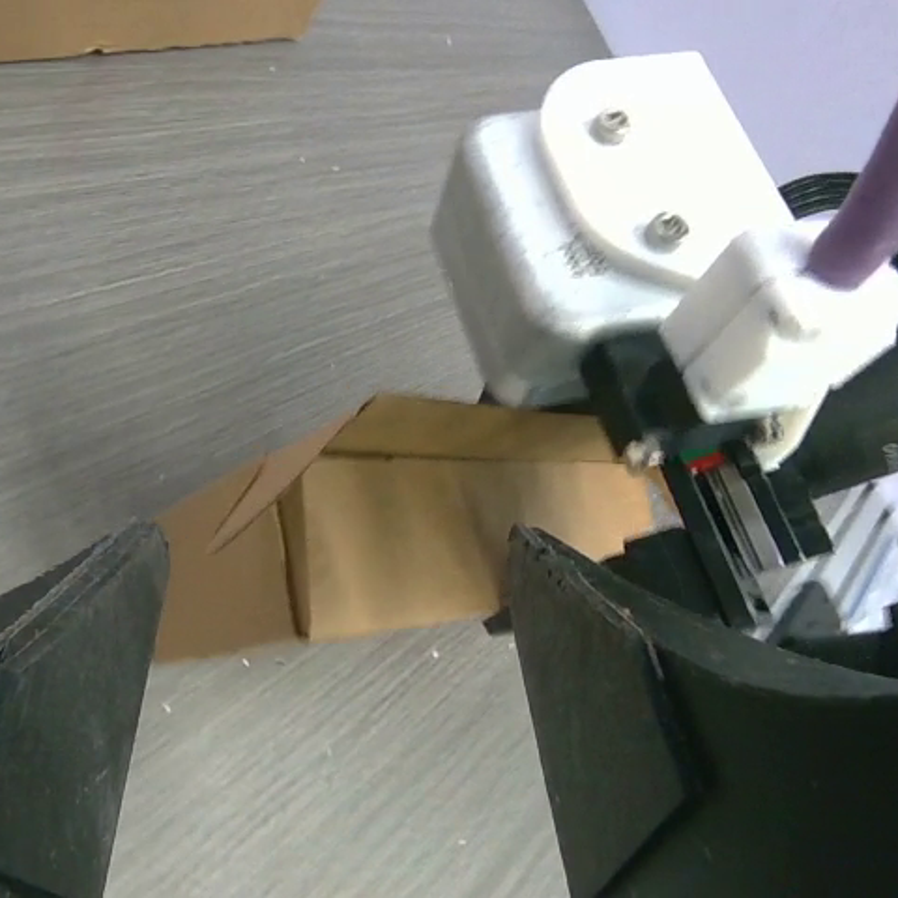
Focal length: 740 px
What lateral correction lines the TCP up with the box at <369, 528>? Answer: 0.9 cm to the right
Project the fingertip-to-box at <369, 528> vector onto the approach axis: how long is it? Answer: 3.4 cm
